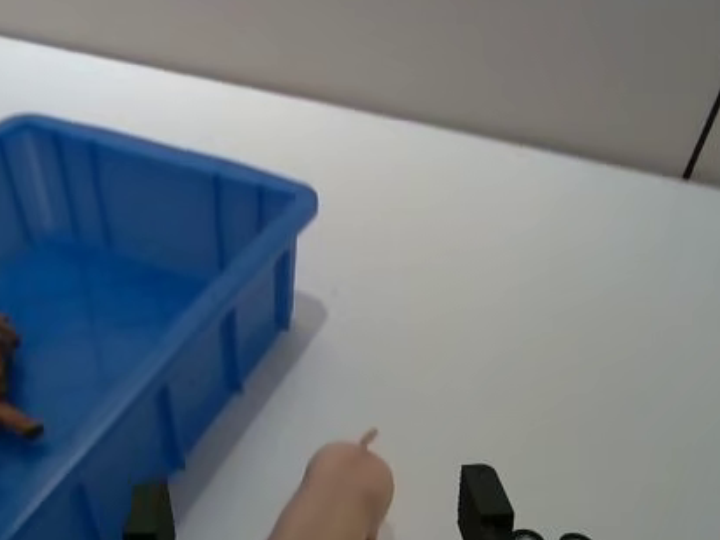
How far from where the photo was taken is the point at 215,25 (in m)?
0.56

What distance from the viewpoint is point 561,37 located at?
0.48 meters

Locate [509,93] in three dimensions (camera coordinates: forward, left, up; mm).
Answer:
(513, -106, 126)

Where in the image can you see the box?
(266, 212)

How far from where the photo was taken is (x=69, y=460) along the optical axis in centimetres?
18.8

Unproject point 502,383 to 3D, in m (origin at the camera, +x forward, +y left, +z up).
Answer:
(0.327, -0.066, -0.054)

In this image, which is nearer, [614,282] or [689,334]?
[689,334]

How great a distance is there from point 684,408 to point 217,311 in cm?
21.8

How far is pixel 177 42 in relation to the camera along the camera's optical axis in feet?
1.90

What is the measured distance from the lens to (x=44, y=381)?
297 millimetres

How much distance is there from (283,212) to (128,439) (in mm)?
121

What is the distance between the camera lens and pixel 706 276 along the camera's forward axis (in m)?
0.41

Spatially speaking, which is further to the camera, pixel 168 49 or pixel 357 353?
pixel 168 49

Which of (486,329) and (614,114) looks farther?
(614,114)

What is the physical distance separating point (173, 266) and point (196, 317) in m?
0.13

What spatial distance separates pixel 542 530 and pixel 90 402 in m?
0.20

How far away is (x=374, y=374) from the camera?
1.063ft

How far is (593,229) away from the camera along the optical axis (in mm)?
437
